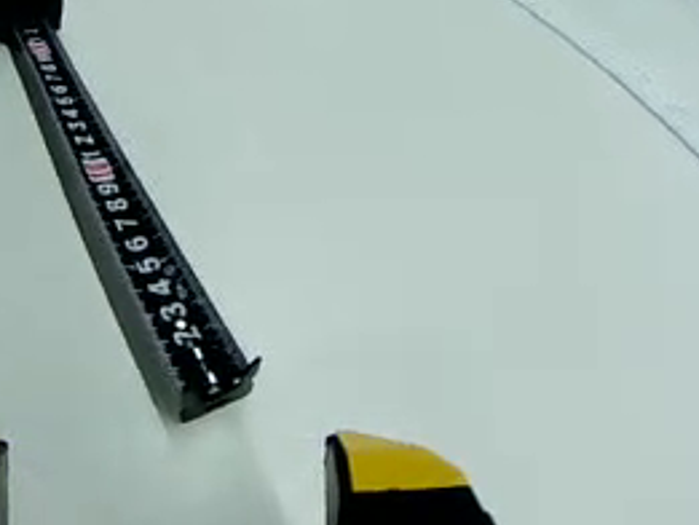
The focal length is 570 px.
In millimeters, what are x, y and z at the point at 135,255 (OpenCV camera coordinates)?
(-72, -1, 181)

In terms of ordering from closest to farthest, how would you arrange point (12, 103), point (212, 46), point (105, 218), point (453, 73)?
1. point (105, 218)
2. point (12, 103)
3. point (212, 46)
4. point (453, 73)

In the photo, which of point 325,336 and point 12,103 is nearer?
point 325,336

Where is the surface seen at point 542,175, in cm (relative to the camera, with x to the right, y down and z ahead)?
(10.4, -4.1, 28.7)

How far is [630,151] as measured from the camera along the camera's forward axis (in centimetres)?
32.9

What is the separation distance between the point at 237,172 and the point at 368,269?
0.225 ft

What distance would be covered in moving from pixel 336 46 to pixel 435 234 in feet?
0.454

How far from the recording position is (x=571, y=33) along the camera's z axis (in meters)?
0.417

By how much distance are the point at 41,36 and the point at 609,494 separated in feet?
1.111

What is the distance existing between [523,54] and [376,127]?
0.163 metres

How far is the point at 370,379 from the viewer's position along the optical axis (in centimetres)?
19.3

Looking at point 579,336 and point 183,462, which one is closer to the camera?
point 183,462

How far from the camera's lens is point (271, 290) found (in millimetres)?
203

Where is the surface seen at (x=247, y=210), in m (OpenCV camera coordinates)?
(-0.040, -0.021, 0.222)

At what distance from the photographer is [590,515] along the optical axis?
0.182 m

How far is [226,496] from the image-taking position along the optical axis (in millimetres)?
156

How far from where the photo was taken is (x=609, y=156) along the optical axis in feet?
1.042

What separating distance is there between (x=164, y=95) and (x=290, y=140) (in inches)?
2.58

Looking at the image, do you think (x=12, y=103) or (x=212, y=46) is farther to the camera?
(x=212, y=46)

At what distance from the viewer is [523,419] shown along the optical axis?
0.654 ft

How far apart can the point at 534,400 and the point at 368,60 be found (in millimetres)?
206

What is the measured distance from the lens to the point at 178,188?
21.9 centimetres

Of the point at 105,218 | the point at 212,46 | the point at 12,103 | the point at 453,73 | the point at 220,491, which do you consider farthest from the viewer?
the point at 453,73
